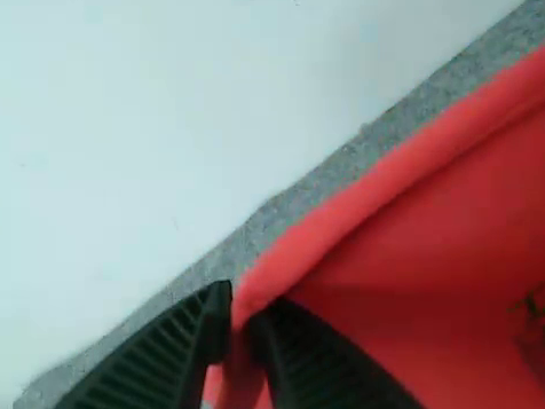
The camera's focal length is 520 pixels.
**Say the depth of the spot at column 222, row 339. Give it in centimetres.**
12.3

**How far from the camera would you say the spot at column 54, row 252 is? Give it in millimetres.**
462

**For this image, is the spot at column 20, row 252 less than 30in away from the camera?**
yes

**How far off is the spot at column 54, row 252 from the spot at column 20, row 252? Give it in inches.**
1.1

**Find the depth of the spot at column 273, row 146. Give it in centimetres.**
45.5

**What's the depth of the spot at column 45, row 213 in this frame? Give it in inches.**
17.1

